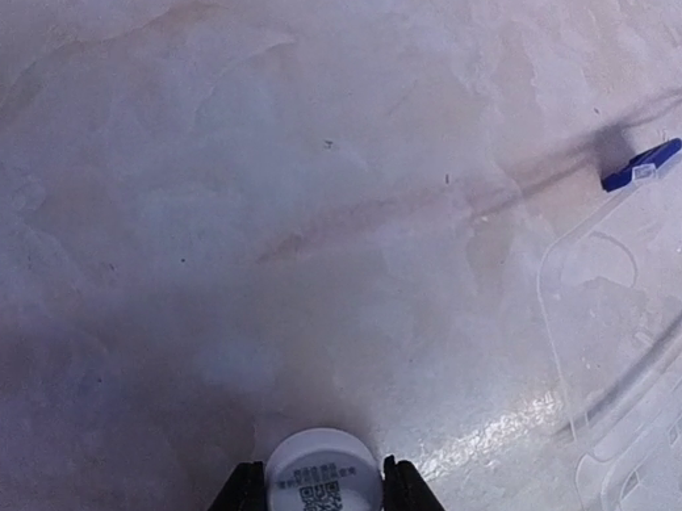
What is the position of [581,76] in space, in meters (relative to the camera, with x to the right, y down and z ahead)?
(0.078, -0.057, 0.128)

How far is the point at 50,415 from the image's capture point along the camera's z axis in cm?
8.5

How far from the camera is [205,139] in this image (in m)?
0.098

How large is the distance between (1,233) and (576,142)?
0.155 m

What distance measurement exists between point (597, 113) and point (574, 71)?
0.015m

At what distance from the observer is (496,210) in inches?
4.54

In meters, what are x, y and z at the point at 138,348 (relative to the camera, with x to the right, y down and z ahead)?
(-0.043, 0.020, 0.092)

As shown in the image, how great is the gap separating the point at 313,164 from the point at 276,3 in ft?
0.144

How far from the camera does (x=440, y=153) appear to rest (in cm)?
11.2

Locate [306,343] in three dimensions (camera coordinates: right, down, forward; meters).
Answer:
(-0.007, 0.019, 0.101)

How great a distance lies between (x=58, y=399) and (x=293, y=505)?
5.6 cm

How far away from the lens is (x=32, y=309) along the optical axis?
0.086m

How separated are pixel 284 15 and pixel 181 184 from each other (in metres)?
0.050

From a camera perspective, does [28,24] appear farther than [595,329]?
No

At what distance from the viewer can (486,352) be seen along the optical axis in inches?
4.41

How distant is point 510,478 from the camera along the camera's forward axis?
11.2 centimetres

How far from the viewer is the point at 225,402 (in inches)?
3.76

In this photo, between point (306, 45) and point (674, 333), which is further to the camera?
point (674, 333)

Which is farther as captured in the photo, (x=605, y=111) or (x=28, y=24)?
(x=605, y=111)

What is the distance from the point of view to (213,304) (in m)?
0.096

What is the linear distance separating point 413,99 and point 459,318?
56 millimetres
